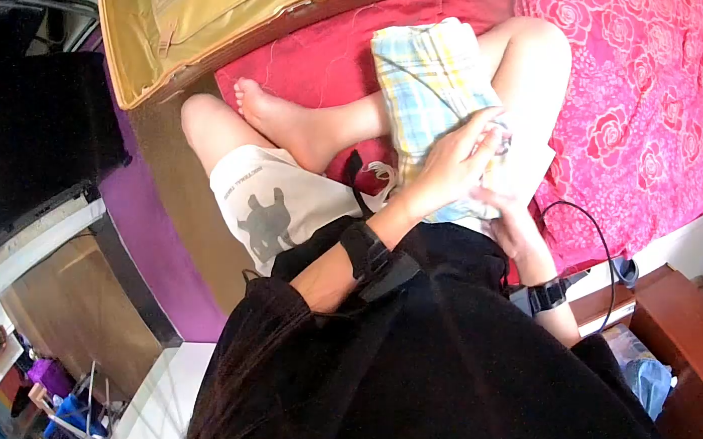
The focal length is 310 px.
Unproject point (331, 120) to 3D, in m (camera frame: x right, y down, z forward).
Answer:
(-0.033, -0.157, 0.472)

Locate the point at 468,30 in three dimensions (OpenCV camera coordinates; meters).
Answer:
(0.150, -0.256, 0.335)

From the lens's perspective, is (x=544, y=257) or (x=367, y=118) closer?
(x=544, y=257)

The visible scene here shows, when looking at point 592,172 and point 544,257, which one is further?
point 592,172

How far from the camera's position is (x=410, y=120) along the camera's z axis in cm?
36.2

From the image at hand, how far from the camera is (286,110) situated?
0.47 m

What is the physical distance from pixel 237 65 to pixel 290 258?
0.36 meters

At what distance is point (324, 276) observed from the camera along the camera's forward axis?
13.17 inches

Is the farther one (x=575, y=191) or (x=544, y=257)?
(x=575, y=191)

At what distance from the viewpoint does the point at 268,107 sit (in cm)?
46.9

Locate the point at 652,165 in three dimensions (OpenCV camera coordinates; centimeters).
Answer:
(57.6, -11.6, 37.1)

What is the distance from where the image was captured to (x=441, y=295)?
0.31 m

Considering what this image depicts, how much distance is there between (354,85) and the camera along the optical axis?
0.49m

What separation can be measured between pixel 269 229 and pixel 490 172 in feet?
1.06

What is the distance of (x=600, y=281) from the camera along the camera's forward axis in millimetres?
979

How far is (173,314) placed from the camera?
4.067ft

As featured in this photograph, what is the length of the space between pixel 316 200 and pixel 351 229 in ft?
0.23

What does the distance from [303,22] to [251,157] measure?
253 millimetres

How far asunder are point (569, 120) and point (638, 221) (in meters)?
0.26

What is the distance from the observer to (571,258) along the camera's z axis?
52.1 centimetres

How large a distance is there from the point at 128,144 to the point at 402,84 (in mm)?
1120
